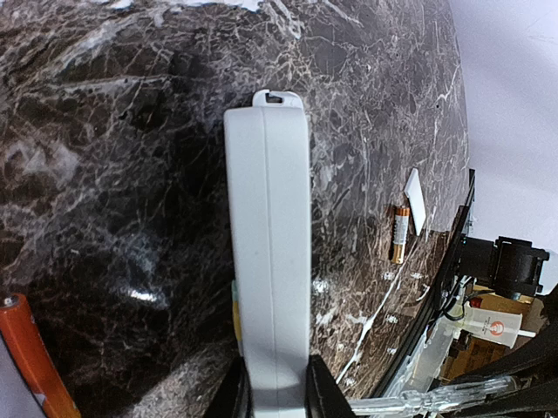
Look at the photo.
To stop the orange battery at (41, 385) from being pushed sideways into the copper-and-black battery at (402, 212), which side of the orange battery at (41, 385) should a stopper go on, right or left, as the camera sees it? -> right
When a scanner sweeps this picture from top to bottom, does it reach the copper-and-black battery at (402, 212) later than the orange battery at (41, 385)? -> no
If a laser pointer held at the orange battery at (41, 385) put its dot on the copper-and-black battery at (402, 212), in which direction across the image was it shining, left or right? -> right
